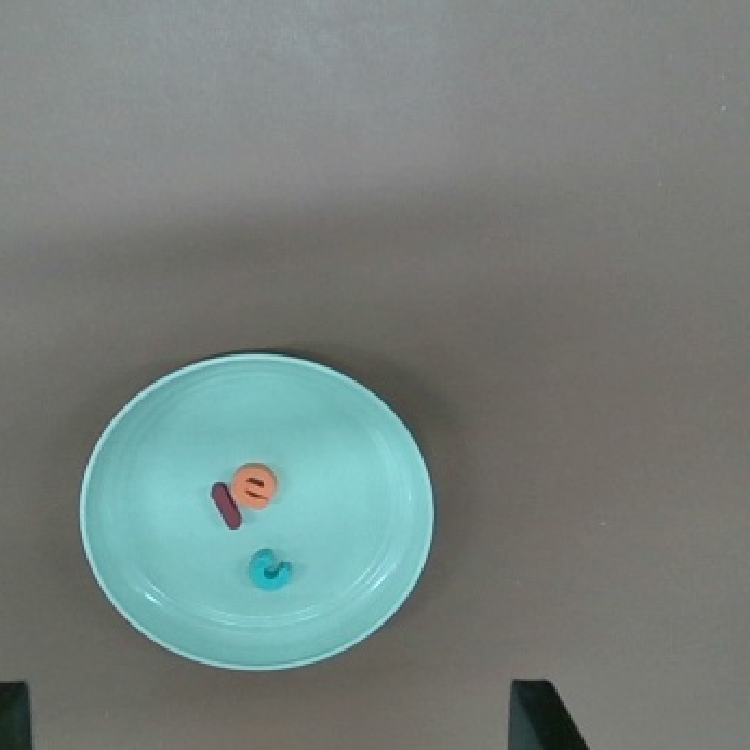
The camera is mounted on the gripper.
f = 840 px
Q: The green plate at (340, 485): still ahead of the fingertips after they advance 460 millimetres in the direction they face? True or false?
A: False
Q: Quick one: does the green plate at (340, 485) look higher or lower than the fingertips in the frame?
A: Higher
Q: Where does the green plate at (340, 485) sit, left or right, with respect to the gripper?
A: Right
